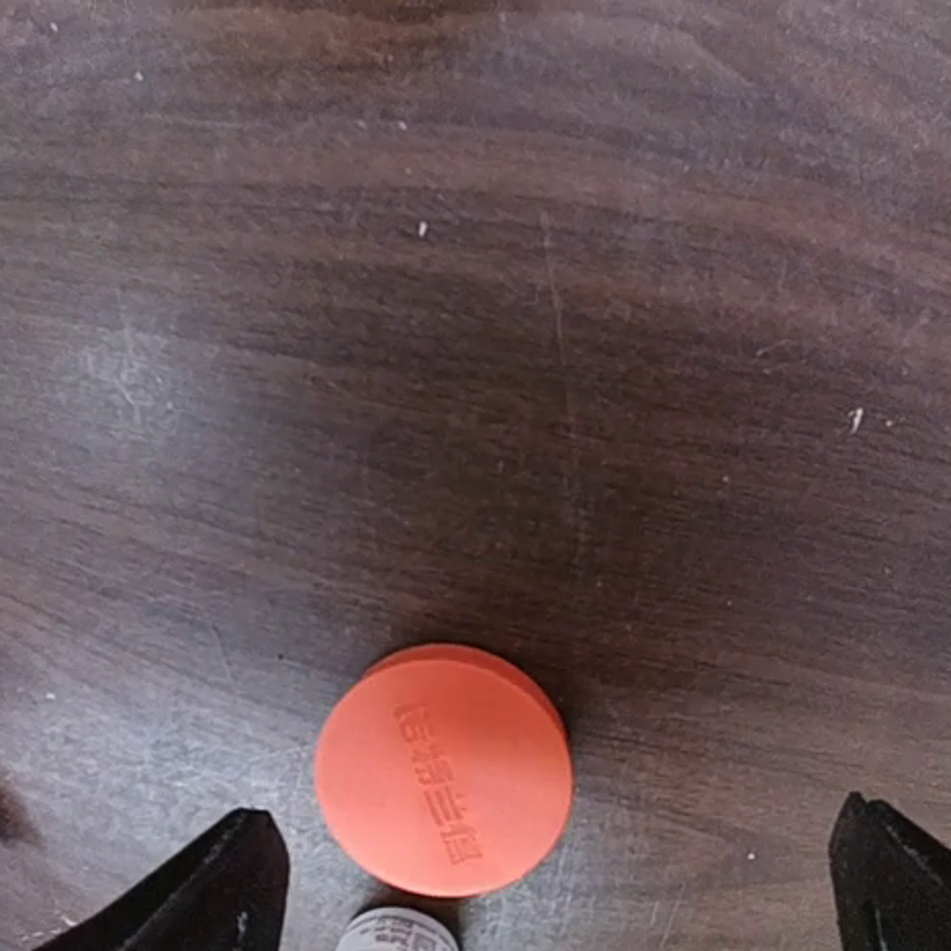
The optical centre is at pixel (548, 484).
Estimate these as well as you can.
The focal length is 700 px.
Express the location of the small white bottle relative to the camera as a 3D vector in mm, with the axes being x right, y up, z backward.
-34, -100, -126
